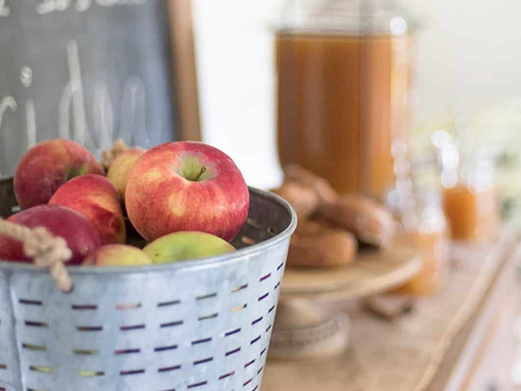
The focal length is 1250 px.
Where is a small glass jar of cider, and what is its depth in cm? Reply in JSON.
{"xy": [426, 241], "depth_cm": 129.7}
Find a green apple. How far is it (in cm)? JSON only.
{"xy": [186, 247], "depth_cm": 81.6}
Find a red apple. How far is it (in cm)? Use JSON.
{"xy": [186, 192], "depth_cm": 84.3}
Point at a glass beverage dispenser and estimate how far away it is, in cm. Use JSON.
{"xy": [344, 77], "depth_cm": 136.4}
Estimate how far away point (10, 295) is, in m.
0.775
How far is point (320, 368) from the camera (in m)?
1.103
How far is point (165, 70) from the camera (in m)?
1.259
